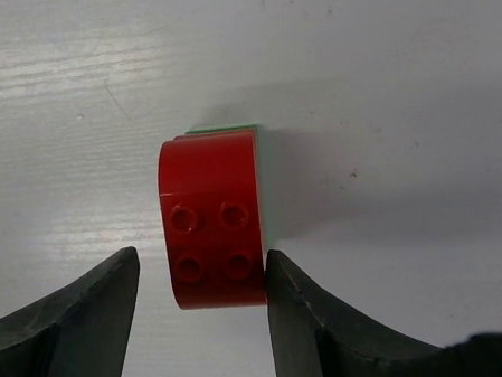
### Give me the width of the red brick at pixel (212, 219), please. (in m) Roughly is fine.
0.03 m or so.

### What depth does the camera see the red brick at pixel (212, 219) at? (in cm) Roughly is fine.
14 cm.

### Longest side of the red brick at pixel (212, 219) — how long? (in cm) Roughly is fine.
That's around 6 cm.

